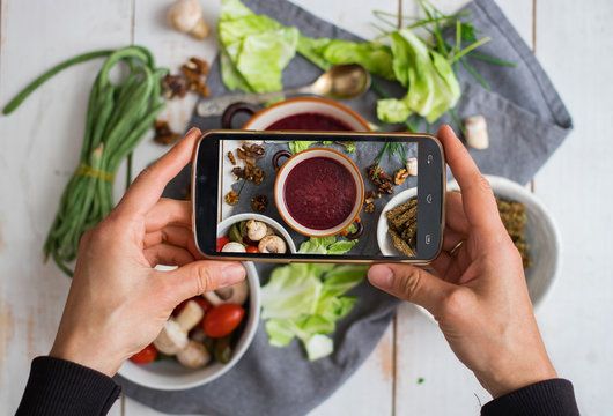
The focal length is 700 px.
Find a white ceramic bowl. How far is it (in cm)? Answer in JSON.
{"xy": [209, 372], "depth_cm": 63.9}
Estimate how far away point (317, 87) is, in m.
0.695
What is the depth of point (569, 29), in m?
0.718
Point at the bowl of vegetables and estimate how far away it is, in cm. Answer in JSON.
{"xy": [200, 339], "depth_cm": 66.9}
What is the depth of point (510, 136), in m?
0.697
